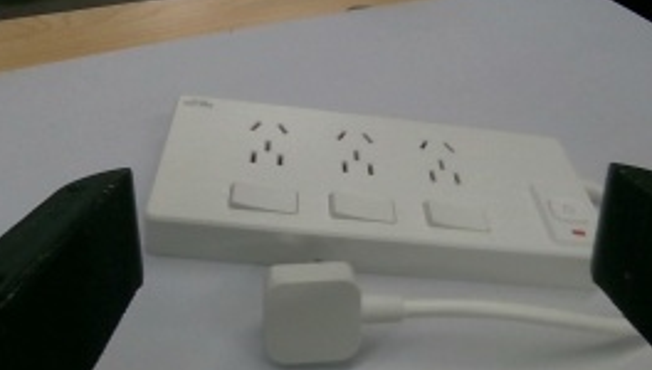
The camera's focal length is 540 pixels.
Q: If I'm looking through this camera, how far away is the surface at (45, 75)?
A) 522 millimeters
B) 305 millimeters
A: B
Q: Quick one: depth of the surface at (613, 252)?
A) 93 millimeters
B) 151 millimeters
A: A
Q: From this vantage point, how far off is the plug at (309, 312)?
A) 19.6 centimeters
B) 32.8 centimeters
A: A
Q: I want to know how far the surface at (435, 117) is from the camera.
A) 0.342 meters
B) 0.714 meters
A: A
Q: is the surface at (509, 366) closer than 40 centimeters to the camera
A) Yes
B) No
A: A
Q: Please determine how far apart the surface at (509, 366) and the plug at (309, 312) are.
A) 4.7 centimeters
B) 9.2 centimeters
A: B
